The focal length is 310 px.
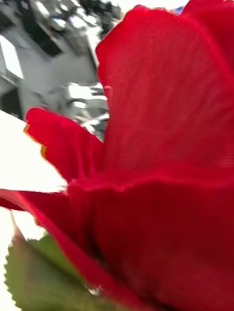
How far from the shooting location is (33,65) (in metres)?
3.290

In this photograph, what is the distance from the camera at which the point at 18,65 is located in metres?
2.711

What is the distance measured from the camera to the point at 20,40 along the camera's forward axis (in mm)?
3224

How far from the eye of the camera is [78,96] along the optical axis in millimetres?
2095

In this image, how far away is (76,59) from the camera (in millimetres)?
5387

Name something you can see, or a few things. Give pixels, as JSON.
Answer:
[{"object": "bloom", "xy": [196, 205]}]

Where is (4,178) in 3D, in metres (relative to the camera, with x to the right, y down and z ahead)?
(-0.221, 0.046, 0.593)

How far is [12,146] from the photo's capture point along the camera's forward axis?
67.7 cm

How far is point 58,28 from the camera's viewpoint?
13.021ft

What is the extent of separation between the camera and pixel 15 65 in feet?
8.649

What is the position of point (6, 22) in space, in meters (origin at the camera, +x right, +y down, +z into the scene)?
(-0.952, -1.147, 2.643)
